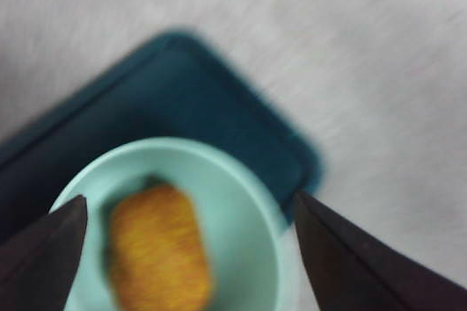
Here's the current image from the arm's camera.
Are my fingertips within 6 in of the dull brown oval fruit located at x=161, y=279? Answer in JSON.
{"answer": true}
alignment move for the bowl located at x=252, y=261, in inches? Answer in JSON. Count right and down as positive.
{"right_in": 1.3, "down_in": 3.3}
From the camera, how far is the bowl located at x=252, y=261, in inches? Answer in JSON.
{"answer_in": 8.6}
